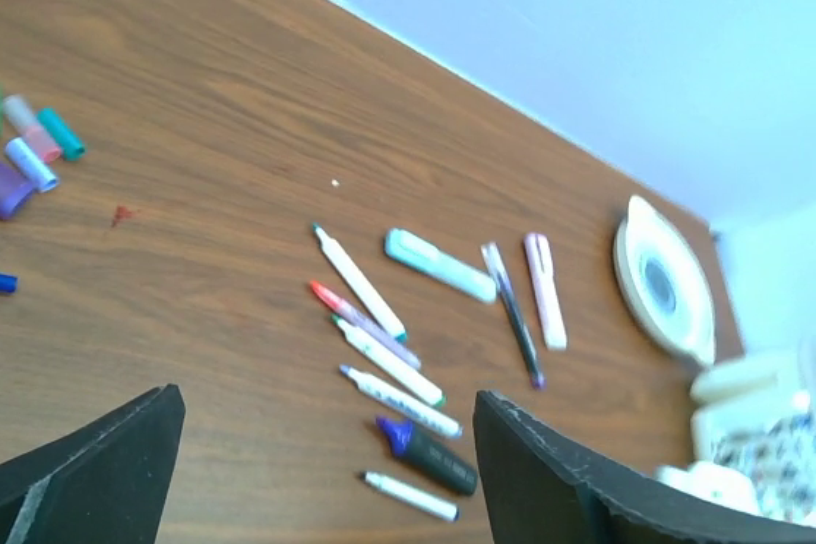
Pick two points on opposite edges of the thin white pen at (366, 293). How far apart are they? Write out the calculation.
Real span ~ 10.9 cm
Edges: (313, 226), (403, 339)
Span in pixels = sqrt((403 - 313)**2 + (339 - 226)**2) = 144 px
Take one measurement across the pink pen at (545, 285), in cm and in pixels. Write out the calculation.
Real span ~ 12.1 cm
Edges: (534, 232), (558, 348)
Span in pixels = sqrt((558 - 534)**2 + (348 - 232)**2) = 118 px
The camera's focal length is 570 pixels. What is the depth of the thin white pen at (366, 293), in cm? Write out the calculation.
Depth = focal length * real span / span in pixels = 570 * 10.9 / 144 = 43.1 cm
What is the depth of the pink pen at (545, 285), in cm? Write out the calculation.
Depth = focal length * real span / span in pixels = 570 * 12.1 / 118 = 58.4 cm
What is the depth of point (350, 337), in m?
0.41
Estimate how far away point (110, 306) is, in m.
0.33
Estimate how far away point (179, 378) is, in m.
0.34
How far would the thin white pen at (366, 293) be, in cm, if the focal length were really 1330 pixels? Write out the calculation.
Depth = focal length * real span / span in pixels = 1330 * 10.9 / 144 = 100.7 cm
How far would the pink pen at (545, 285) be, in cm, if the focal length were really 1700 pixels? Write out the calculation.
Depth = focal length * real span / span in pixels = 1700 * 12.1 / 118 = 174.3 cm
